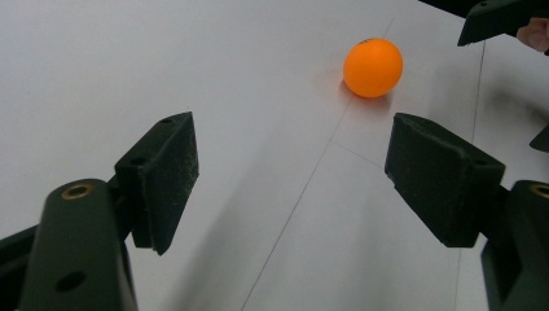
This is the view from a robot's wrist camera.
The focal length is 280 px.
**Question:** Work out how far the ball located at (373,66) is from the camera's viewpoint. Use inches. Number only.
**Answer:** 7.3

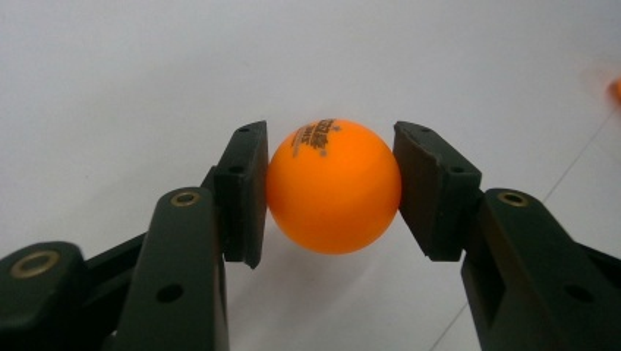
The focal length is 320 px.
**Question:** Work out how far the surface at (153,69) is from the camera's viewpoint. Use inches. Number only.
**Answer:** 6.2

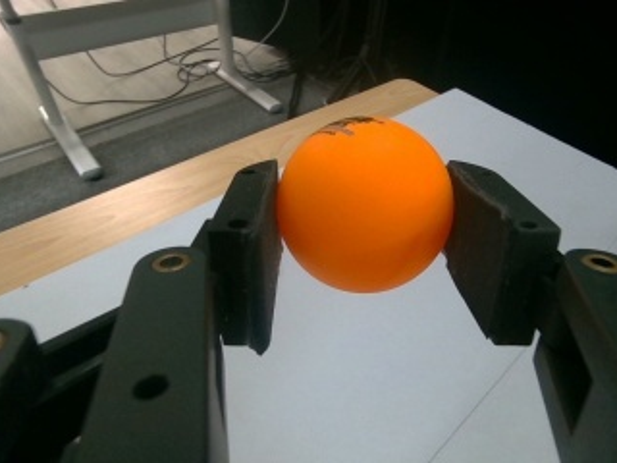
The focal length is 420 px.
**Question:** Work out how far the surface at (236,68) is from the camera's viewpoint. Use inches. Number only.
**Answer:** 80.4

